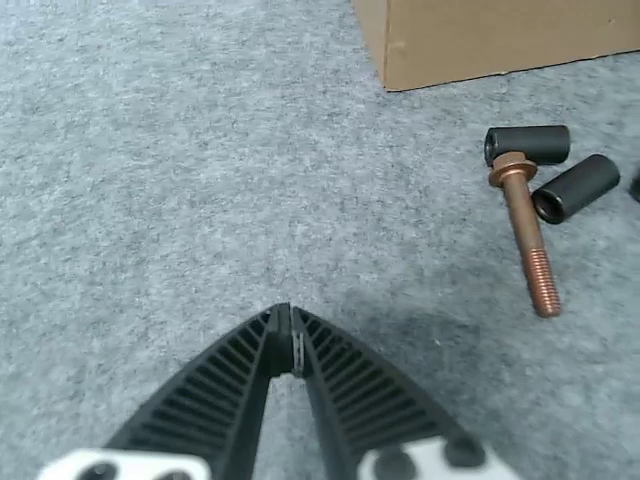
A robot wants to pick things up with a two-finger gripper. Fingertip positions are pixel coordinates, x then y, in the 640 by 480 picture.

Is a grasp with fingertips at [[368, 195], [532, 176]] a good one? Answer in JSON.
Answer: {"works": false, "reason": "finger_hits_object"}

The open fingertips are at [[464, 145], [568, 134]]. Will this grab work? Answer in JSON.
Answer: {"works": true}

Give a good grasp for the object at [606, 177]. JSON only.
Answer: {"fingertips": [[499, 122], [576, 262]]}

